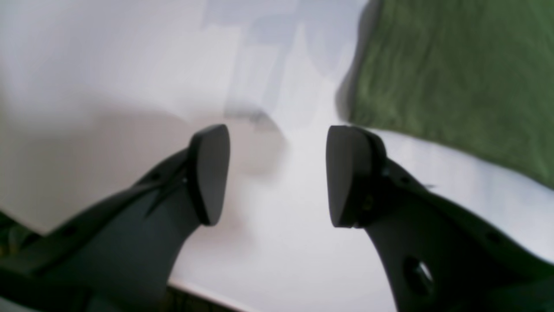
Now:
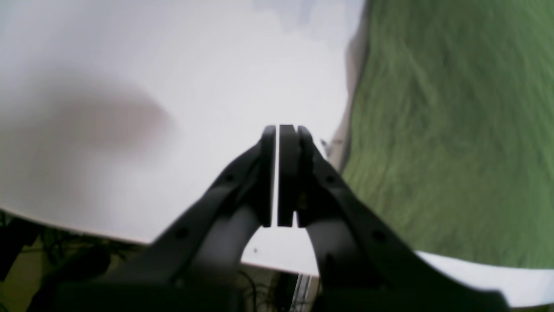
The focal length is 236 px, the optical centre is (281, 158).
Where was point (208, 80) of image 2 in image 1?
[278, 101]
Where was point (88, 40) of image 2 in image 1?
[158, 52]
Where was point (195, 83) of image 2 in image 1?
[263, 103]
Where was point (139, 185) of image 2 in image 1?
hidden
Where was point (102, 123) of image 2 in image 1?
[157, 139]
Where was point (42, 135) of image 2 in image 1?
[94, 147]
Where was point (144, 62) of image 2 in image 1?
[211, 77]
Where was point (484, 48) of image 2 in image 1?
out of view
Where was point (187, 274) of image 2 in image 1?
on the gripper
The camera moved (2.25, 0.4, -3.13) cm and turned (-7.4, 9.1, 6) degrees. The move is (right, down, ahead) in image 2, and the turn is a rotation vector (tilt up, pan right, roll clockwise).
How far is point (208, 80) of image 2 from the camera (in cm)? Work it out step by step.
In image 1: (278, 101)
Lens distortion: small
Corrected for the turn = (278, 101) rotated by (7.4, -9.1, -6) degrees = (231, 69)
Parallax in x = 231 - 208 = 23 px
Pixels from centre = 231 - 281 = -50 px
Depth = (focal length * move right - pixels from centre * move ahead) / parallax = (236 * 2.25 - (-50) * (-3.13)) / 23 = (531 - 156.5) / 23 = 374.5 / 23 = 16.3 cm
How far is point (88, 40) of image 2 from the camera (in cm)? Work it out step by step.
In image 1: (158, 52)
Lens distortion: small
Corrected for the turn = (158, 52) rotated by (7.4, -9.1, -6) degrees = (79, 16)
Parallax in y = 16 - 40 = -24 px
Pixels from centre = 16 - 158 = -142 px
Depth = (focal length * move down - pixels from centre * move ahead) / parallax = (236 * 0.4 - (-142) * (-3.13)) / (-24) = (94.4 - 444.46) / (-24) = -350.06 / (-24) = 14.6 cm
